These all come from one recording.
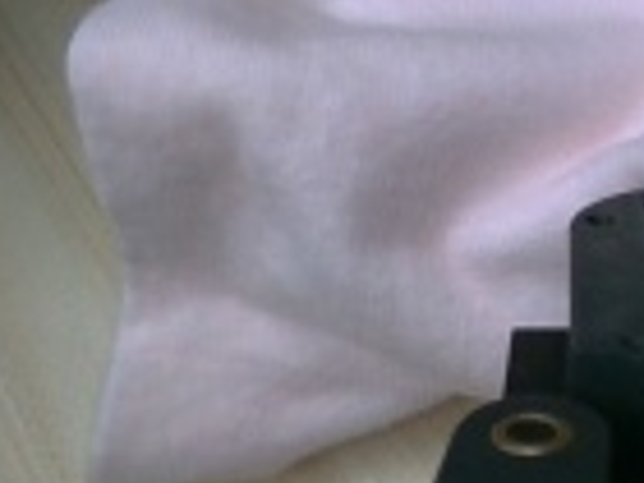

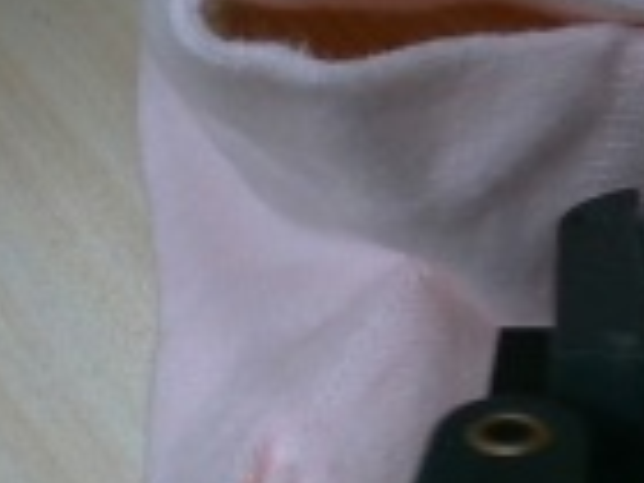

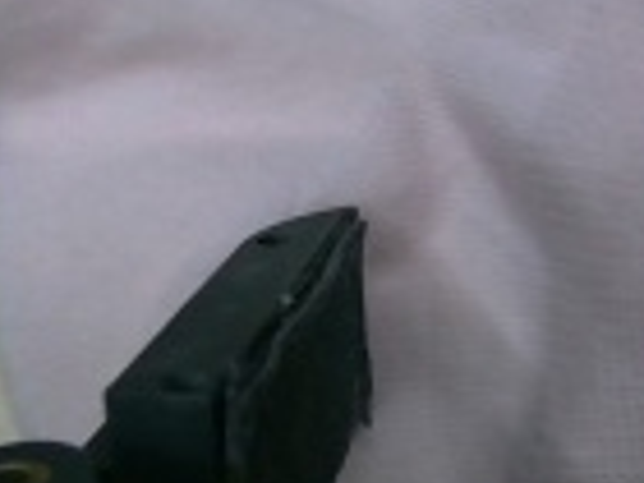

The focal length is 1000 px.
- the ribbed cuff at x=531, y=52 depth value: 10.9 centimeters.
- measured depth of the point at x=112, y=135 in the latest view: 11.2 centimeters.
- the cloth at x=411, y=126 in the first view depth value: 9.6 centimeters.
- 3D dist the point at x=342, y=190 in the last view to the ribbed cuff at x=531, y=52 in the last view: 2.7 centimeters.
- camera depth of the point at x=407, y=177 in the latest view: 9.9 centimeters.
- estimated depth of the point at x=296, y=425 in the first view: 12.5 centimeters.
